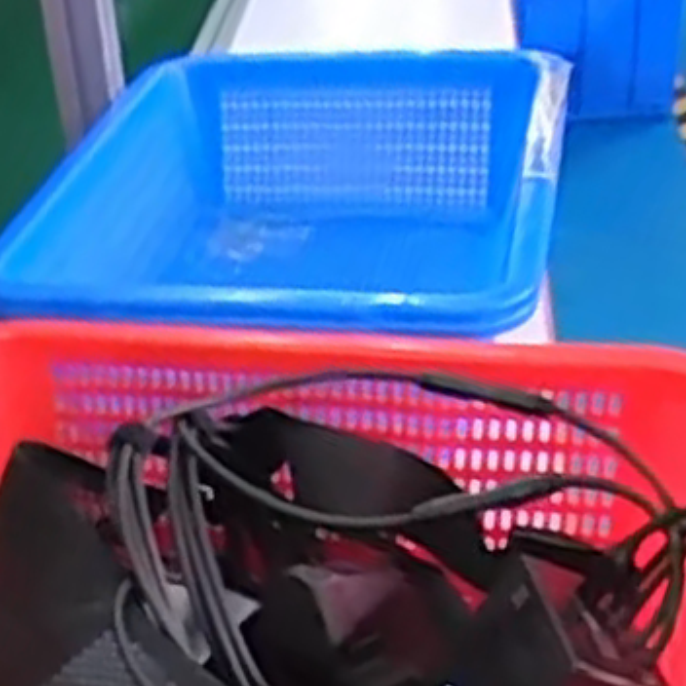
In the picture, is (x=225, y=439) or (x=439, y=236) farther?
(x=439, y=236)

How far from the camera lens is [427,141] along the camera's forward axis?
98.8 cm

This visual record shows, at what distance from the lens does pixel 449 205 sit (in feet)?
3.276

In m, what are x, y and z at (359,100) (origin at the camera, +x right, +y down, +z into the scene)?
(0.010, -0.170, 0.983)

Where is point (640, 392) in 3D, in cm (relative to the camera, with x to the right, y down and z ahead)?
(13.3, 2.3, 62.2)

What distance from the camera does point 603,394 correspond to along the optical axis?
2.063ft

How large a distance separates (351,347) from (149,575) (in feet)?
0.562

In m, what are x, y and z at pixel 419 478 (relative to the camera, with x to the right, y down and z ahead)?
(0.035, 0.062, 0.616)

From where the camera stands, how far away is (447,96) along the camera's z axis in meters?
0.969

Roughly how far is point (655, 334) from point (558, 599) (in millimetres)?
1733

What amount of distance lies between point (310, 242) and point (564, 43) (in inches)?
70.80

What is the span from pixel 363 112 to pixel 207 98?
11.8 centimetres

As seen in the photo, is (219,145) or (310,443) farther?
(219,145)

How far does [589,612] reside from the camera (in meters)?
0.534

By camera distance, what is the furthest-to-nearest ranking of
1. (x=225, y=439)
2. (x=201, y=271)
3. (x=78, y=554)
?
(x=201, y=271) > (x=225, y=439) > (x=78, y=554)

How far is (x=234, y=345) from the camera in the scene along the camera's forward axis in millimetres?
660

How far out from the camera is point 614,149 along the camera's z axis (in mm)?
2484

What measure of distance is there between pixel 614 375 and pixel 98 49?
0.486 meters

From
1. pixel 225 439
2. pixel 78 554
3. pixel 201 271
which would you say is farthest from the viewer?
pixel 201 271

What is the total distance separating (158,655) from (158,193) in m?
0.532

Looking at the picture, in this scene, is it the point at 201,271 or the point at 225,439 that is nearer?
the point at 225,439

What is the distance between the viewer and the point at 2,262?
0.723 meters

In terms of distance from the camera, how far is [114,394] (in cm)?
67.9
